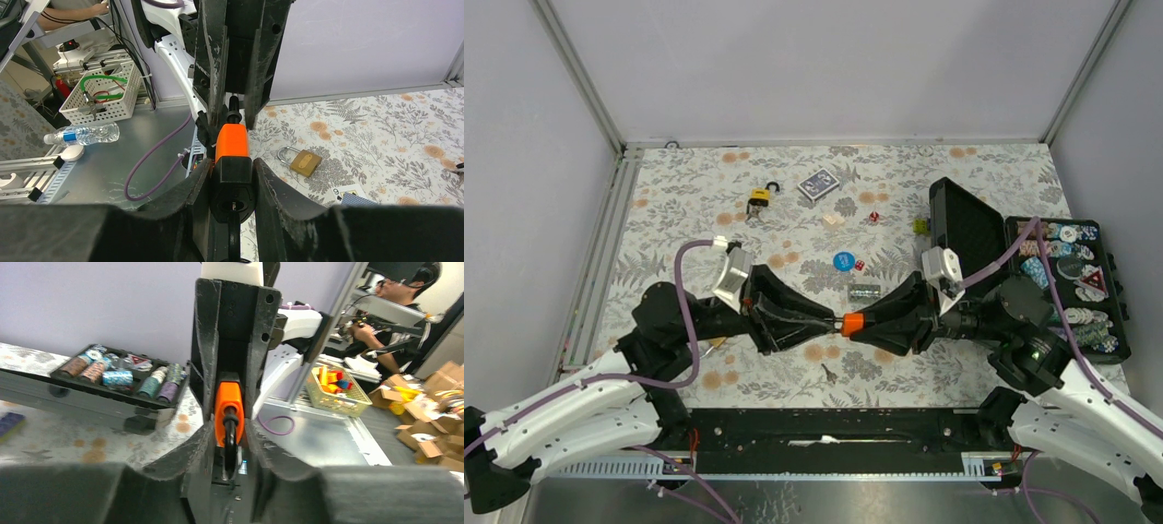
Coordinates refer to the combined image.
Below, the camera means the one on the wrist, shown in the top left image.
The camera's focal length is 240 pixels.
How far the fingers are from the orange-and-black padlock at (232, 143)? 1.1 inches
